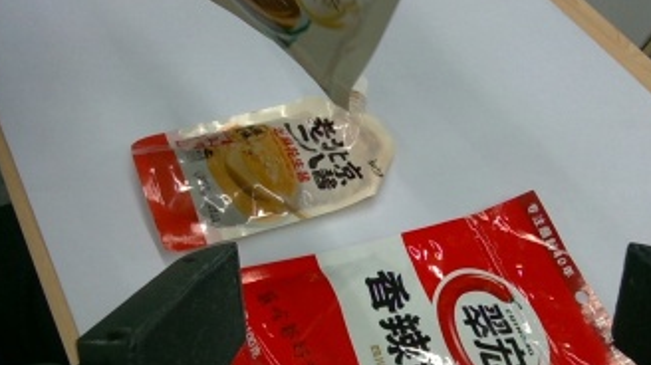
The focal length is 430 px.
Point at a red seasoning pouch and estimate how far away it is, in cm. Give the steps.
Location: (249, 173)
Edges: (147, 198), (390, 140)
Apparent size = sqrt((390 - 147)^2 + (198 - 140)^2) = 250 px
Actual size: about 15.7 cm
Depth = focal length * actual size / apparent size = 430 * 15.7 / 250 = 27.0 cm
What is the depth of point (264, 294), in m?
0.224
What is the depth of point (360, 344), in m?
0.224
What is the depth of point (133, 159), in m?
0.243
